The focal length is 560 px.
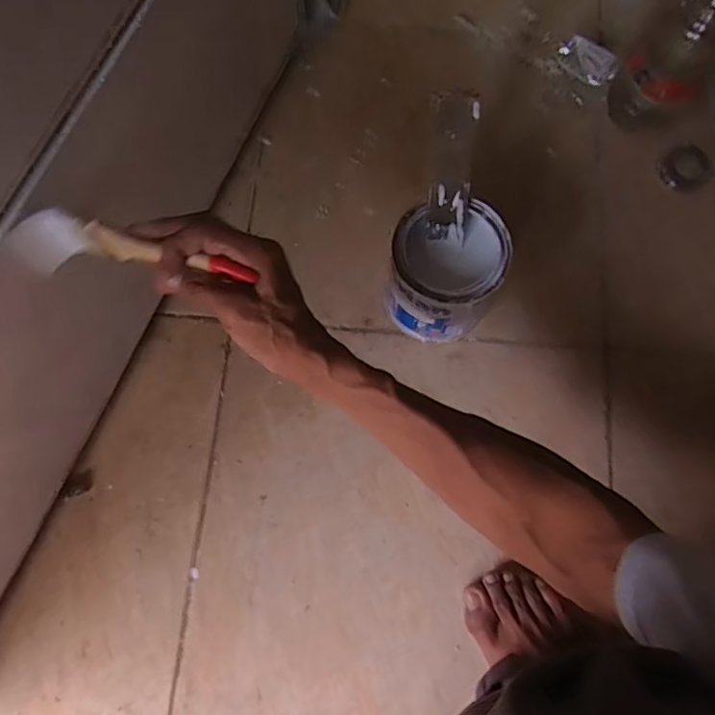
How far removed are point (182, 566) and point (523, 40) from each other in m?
0.739

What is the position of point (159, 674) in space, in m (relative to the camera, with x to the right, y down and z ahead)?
(-0.181, 0.289, 0.506)

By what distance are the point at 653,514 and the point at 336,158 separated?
1.695 feet

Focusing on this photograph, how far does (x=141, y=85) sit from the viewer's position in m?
0.541

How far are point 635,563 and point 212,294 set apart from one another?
0.973 feet

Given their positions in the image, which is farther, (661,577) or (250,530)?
(250,530)

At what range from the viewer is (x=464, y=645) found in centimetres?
51.1

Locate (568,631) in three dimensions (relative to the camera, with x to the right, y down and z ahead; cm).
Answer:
(18.4, 23.9, 48.4)

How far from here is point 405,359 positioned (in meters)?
0.582

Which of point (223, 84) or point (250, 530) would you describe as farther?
point (223, 84)

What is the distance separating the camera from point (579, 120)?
64.9 cm

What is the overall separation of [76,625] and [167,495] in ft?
0.456

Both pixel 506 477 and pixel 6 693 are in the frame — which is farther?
pixel 6 693

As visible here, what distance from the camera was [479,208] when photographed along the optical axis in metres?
0.504

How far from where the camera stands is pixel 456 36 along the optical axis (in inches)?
27.11

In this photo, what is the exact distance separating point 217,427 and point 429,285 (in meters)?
0.259

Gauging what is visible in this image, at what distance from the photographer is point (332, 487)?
1.821 ft

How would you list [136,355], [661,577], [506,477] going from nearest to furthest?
[661,577] → [506,477] → [136,355]

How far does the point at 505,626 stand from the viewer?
0.495 metres

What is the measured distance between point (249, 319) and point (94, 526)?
0.318 m

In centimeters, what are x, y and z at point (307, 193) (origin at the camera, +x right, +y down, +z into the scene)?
(-5.9, -19.0, 64.5)

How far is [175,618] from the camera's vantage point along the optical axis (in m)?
0.519

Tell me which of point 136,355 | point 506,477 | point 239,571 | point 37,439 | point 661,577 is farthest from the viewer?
point 136,355
